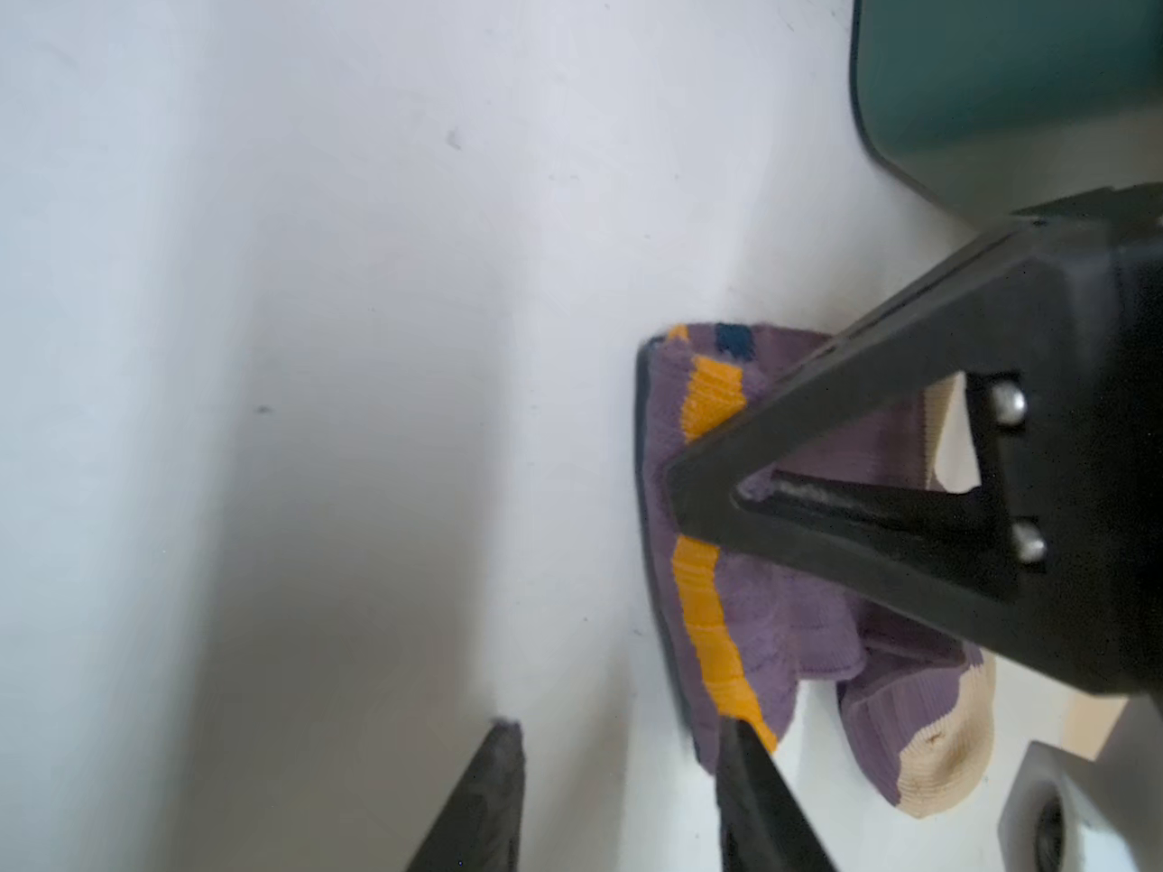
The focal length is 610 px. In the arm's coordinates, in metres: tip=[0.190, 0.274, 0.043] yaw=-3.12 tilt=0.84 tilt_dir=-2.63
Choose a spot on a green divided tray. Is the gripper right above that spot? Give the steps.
Green divided tray: pixel (1059, 44)
Spot straight below the gripper: (487, 674)
Gap right in the picture: about 0.128 m
Gap up in the picture: about 0.129 m
Picture right, in the arm's axes = (cos(yaw), sin(yaw)) = (cos(-3.12), sin(-3.12)) = (-1.000, -0.022)
Picture up, in the arm's axes = (-sin(yaw), cos(yaw)) = (0.022, -1.000)
Move = gap right * picture right + gap up * picture up = 0.128 * (-1.000, -0.022) + 0.129 * (0.022, -1.000) = (-0.125, -0.132) m
Goal = tip + move = (0.190, 0.274) + (-0.125, -0.132) = (0.065, 0.142) m
Distance to move = sqrt((-0.125)^2 + (-0.132)^2) = 0.182 m
Lined up (within 0.02 m)? 0.182 >= 0.02, so no
